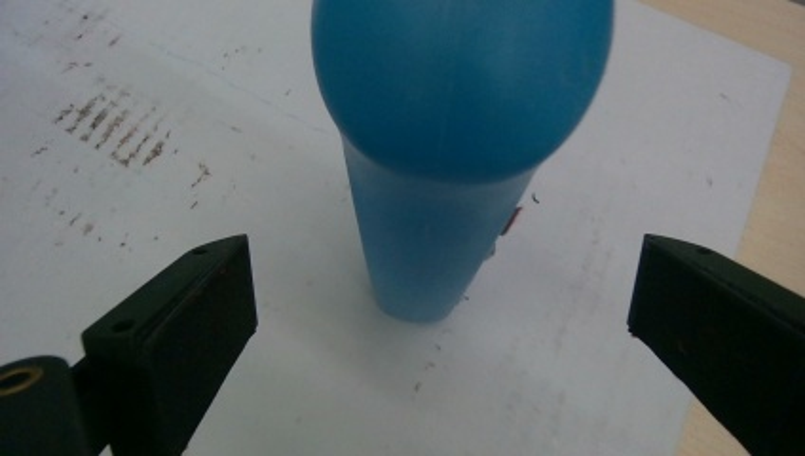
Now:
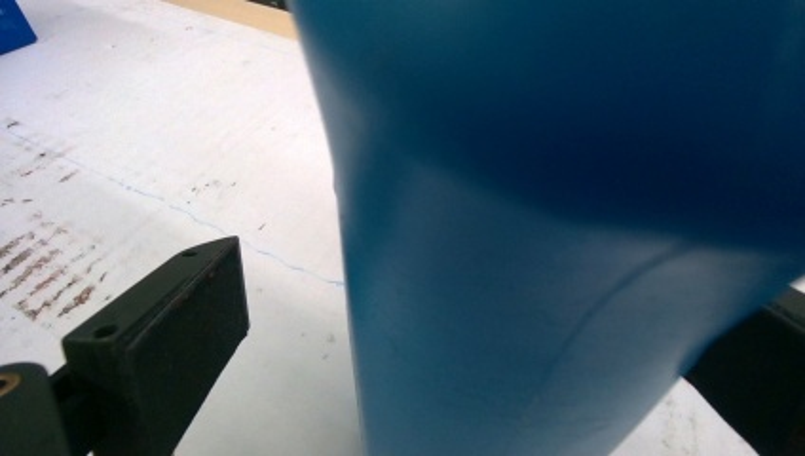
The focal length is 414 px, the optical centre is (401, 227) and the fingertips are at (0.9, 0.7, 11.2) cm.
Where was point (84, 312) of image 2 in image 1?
[162, 162]
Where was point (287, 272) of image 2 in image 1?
[312, 134]
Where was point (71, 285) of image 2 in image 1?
[146, 141]
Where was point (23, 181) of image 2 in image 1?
[78, 45]
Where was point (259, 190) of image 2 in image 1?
[282, 57]
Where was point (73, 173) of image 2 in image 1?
[118, 37]
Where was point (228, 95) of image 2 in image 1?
out of view
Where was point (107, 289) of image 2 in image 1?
[173, 144]
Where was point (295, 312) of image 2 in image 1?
[319, 165]
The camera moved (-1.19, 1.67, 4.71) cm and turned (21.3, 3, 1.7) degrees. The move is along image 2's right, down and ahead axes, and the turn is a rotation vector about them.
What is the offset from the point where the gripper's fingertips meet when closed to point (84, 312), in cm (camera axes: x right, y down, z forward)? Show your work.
Match in image 1: (162, 162)
Lens distortion: small
Without the rotation = (162, 162) rotated by (-21.3, -3, -1.7) degrees = (129, 326)
Parallax in x = 129 - 84 = 45 px
Pixels from centre = 129 - 401 = -272 px
Depth = (focal length * move right - pixels from centre * move ahead) / parallax = (414 * (-1.19) - (-272) * 4.71) / 45 = (-492.66 - (-1281.12)) / 45 = 788.46 / 45 = 17.5 cm
Right of the camera ~ -13.6 cm
Down from the camera ~ 3.6 cm
From the fingertips = (right, down, depth) - fingertips = (-13.6, 3.6, 17.5) - (0.9, 0.7, 11.2) = (-14.5, 2.9, 6.3) cm
Is that point where the fingertips would close? no
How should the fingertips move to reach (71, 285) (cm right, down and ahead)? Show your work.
Match in image 1: (146, 141)
Lens distortion: small
Without the rotation = (146, 141) rotated by (-21.3, -3, -1.7) degrees = (116, 305)
Parallax in x = 116 - 71 = 45 px
Pixels from centre = 116 - 401 = -285 px
Depth = (focal length * move right - pixels from centre * move ahead) / parallax = (414 * (-1.19) - (-285) * 4.71) / 45 = (-492.66 - (-1342.35)) / 45 = 849.69 / 45 = 18.9 cm
Right of the camera ~ -15.3 cm
Down from the camera ~ 2.7 cm
From the fingertips = (right, down, depth) - fingertips = (-15.3, 2.7, 18.9) - (0.9, 0.7, 11.2) = (-16.2, 2.0, 7.7) cm
Is that point where the fingertips would close? no
